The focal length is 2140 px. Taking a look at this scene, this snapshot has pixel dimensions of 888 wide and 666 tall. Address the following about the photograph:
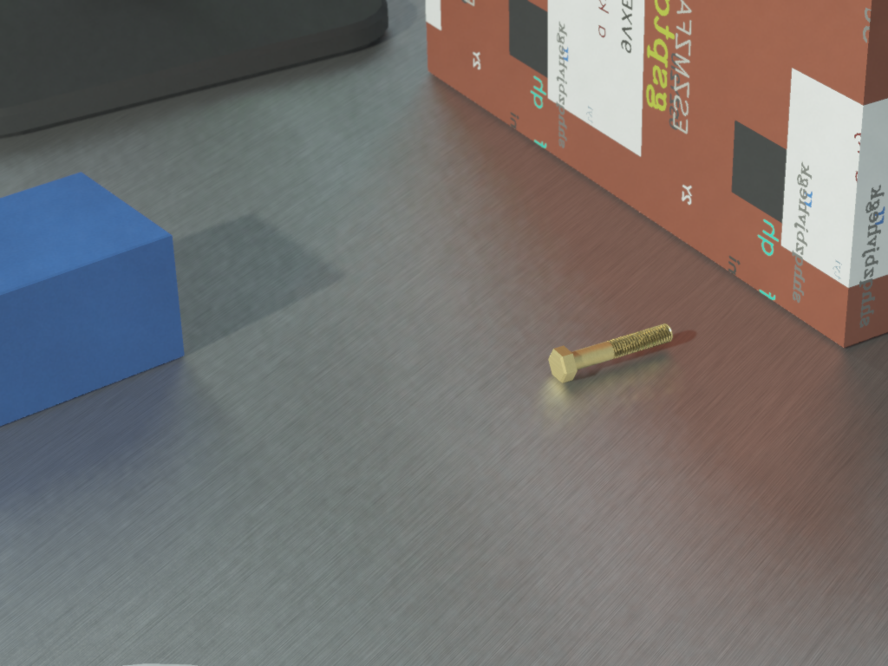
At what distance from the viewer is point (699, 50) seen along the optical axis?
567 millimetres

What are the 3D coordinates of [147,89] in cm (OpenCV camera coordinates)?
(-9.5, -7.8, 68.8)

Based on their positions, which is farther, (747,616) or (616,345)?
(616,345)

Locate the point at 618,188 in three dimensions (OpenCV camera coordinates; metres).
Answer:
(0.051, -0.042, 0.622)

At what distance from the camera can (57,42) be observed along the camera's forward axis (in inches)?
28.01

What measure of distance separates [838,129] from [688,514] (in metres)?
0.11

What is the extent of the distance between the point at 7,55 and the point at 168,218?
119mm

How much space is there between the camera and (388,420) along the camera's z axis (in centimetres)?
52.5

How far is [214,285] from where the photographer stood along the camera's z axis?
1.922 feet

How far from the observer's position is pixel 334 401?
533 millimetres

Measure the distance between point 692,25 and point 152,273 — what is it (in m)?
0.16

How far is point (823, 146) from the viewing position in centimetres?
53.1

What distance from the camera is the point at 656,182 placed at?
603mm

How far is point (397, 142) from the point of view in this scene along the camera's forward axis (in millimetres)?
661

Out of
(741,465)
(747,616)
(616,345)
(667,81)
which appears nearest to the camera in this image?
(747,616)

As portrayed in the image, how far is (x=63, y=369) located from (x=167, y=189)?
119 millimetres

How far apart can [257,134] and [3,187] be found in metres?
0.08

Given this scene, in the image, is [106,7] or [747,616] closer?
[747,616]

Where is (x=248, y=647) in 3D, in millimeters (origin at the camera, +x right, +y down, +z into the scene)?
(-41, 66, 450)

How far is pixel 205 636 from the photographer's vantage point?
45.4 centimetres

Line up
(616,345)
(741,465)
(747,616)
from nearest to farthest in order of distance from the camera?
(747,616)
(741,465)
(616,345)

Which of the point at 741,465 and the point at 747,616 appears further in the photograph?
the point at 741,465

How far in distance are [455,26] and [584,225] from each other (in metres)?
0.10
